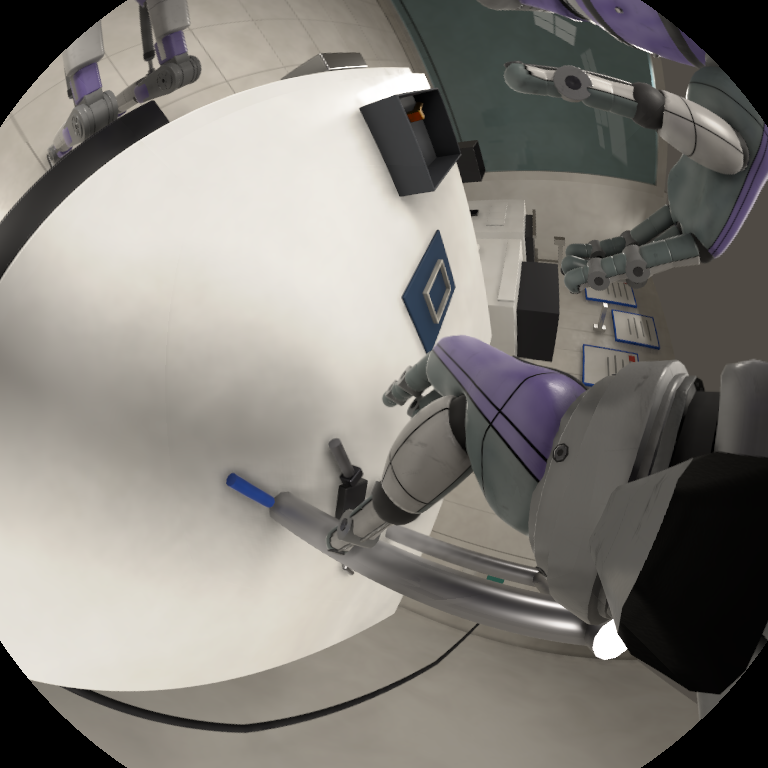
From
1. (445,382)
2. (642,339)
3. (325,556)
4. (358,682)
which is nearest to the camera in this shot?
(445,382)

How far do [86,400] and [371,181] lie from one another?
290mm

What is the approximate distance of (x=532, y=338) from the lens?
1341mm

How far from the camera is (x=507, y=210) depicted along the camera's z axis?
6.375ft

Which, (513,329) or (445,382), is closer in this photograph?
(445,382)

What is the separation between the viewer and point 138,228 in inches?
3.31

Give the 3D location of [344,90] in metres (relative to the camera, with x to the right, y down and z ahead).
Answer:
(-0.039, -0.287, 0.161)

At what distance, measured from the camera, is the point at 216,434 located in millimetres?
148

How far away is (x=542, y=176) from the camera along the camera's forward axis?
2284 millimetres

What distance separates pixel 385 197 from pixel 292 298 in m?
0.170

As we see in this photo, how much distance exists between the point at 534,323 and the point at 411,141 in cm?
127.3

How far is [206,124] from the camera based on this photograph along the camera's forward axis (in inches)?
3.48

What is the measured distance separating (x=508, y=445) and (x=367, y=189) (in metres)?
0.268

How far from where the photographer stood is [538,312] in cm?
117.3

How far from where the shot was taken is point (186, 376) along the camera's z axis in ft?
0.418

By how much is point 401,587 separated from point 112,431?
17.8 centimetres

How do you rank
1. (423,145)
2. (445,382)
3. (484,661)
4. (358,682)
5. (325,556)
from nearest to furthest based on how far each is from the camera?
(445,382), (325,556), (423,145), (358,682), (484,661)

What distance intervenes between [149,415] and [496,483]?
159mm

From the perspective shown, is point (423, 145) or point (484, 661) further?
point (484, 661)

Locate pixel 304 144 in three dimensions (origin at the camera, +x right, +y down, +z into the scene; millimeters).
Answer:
(-61, -185, 153)

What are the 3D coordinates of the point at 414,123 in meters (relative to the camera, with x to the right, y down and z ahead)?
(0.042, -0.363, 0.266)

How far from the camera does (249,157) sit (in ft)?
0.402
